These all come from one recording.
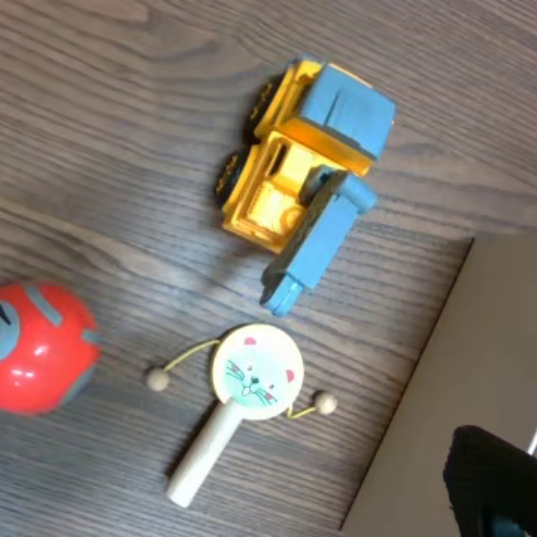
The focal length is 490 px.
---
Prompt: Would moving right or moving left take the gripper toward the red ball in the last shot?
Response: Left

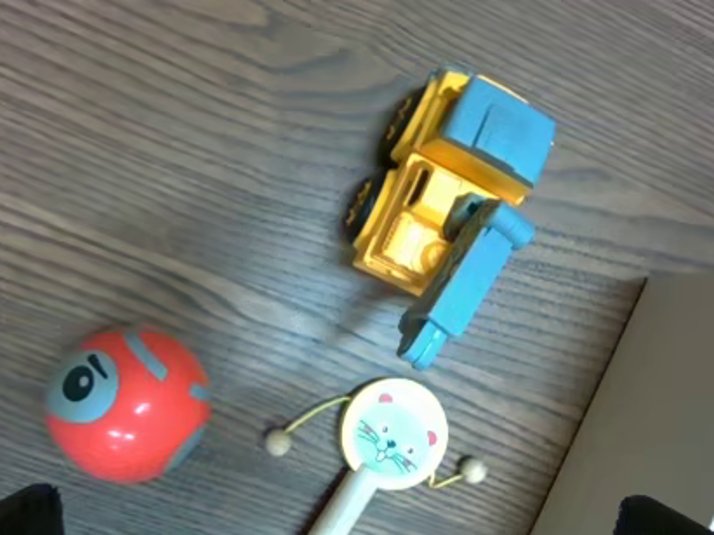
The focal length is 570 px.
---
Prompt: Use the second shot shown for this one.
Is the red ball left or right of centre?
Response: Left

